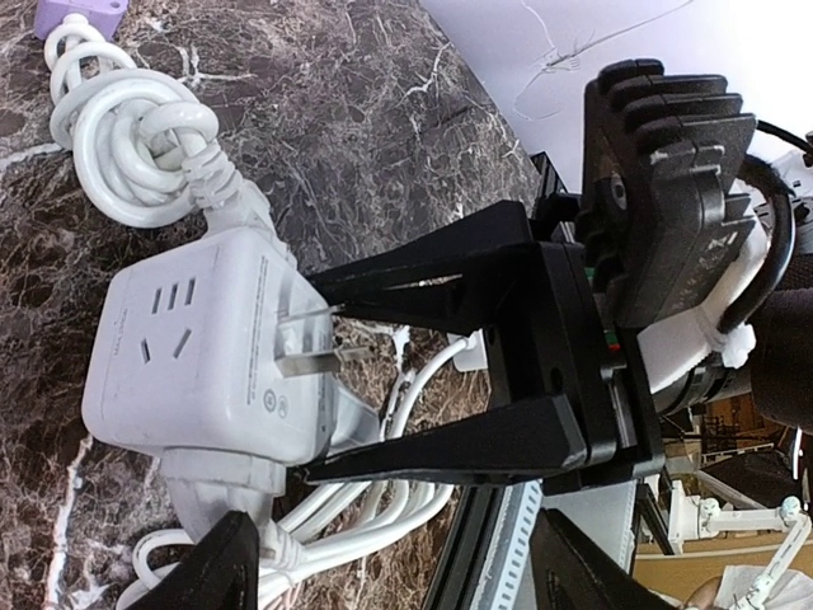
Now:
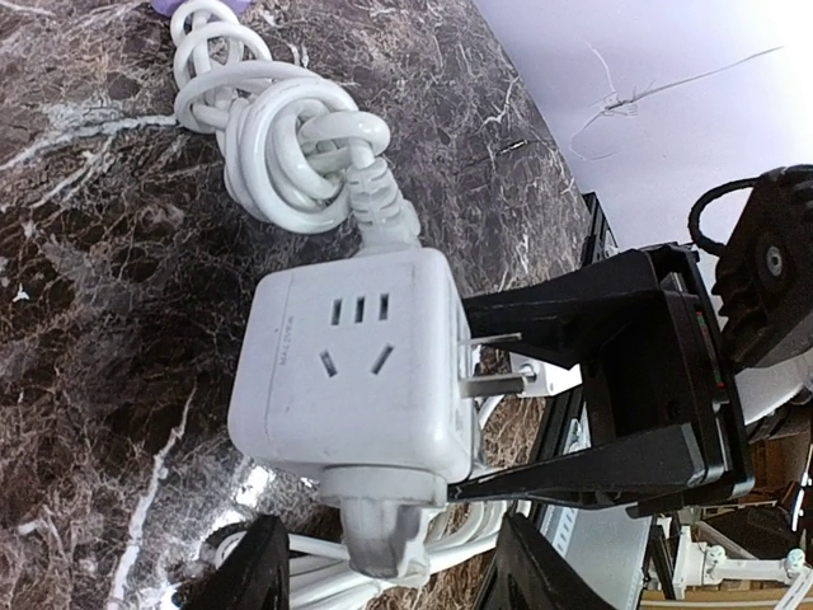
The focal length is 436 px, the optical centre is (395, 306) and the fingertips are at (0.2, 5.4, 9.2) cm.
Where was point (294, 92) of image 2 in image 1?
[115, 94]
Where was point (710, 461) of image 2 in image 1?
[595, 439]
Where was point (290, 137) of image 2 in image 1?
[123, 139]
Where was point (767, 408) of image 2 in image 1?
[676, 372]
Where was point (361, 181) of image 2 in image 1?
[192, 168]
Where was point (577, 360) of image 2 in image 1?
[474, 326]
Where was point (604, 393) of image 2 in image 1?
[501, 361]
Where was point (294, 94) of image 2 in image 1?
[116, 97]
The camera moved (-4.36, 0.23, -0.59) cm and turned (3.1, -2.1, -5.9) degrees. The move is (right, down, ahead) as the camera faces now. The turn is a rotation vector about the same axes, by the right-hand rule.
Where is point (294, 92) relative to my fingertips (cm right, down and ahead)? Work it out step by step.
Match in image 1: (115, 94)
Lens distortion: too large to triangulate
Depth by eye ≈ 11.3 cm
Right of the camera ≈ -2.9 cm
Down from the camera ≈ -6.2 cm
Offset = (right, down, depth) − fingertips = (-2.9, -6.2, 11.3) − (0.2, 5.4, 9.2) = (-3.1, -11.6, 2.1) cm
Between the fingers? no
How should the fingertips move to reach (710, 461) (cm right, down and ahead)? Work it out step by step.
Match in image 1: (595, 439)
Lens distortion: too large to triangulate
Depth by eye ≈ 10.3 cm
Right of the camera ≈ 9.6 cm
Down from the camera ≈ 4.7 cm
Offset = (right, down, depth) − fingertips = (9.6, 4.7, 10.3) − (0.2, 5.4, 9.2) = (9.4, -0.7, 1.1) cm
Between the fingers? no
